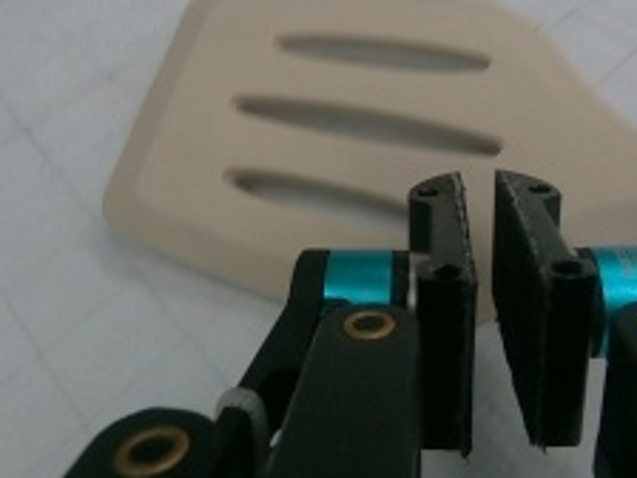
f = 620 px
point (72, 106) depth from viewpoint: 16.8 centimetres
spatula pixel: (379, 92)
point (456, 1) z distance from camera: 15.5 centimetres
